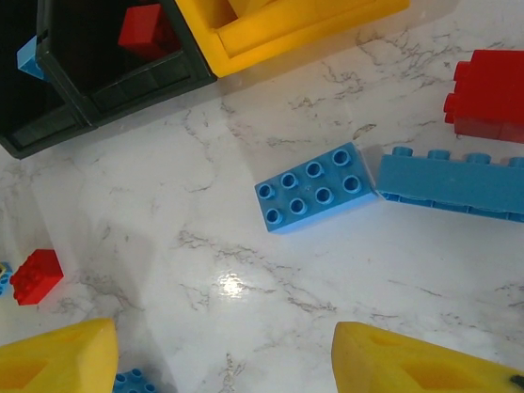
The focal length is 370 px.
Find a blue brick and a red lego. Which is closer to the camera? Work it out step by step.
Blue brick: pixel (330, 184), depth ≈ 20.6 cm
Red lego: pixel (39, 274), depth ≈ 33.6 cm
Comparison: 20.6 < 33.6
Closer to the camera: blue brick
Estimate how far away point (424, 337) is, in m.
0.187
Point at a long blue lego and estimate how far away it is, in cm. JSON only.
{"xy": [474, 186], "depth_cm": 16.0}
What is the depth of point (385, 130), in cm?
21.3
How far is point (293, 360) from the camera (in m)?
0.221
